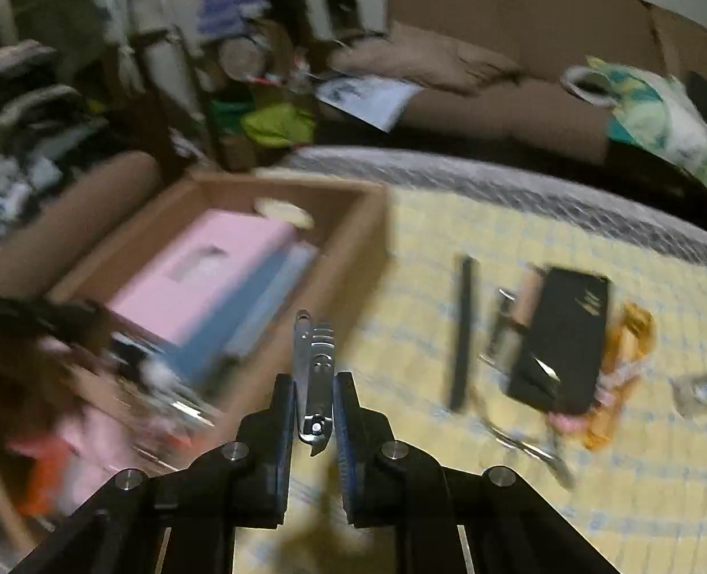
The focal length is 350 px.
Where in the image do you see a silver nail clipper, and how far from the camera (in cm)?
[315, 367], 13.0 cm

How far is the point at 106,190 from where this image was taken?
68.5 cm

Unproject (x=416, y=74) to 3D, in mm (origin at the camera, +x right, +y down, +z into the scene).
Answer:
(205, -624, 896)

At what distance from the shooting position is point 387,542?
169 millimetres

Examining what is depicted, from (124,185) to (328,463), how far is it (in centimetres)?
84.4

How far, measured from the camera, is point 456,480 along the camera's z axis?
72mm

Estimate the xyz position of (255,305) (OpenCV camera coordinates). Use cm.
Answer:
(-7.4, 1.4, 25.9)

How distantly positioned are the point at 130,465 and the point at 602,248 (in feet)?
1.592

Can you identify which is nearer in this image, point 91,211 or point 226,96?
point 91,211

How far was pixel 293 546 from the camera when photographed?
0.168 meters

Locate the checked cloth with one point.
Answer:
(643, 519)

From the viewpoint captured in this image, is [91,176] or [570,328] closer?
[570,328]

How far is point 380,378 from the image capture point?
0.253 metres

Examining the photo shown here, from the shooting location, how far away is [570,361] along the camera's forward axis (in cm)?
23.0

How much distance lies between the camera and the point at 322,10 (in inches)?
55.11

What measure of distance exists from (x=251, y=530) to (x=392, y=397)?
13.4 cm

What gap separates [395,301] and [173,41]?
4.053ft

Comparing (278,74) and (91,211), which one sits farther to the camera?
(278,74)

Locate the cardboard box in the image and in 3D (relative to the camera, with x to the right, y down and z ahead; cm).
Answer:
(348,276), at (-0.3, -0.7, 23.6)

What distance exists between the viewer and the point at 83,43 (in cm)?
101.7
